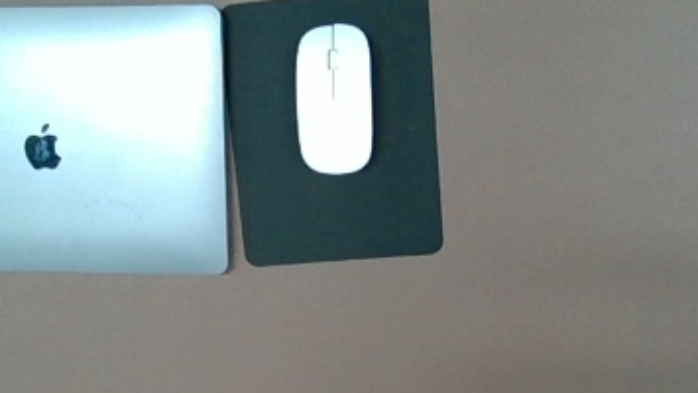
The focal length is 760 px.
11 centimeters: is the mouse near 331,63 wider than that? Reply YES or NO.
NO
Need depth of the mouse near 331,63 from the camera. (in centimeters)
59.2
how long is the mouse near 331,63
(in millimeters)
115
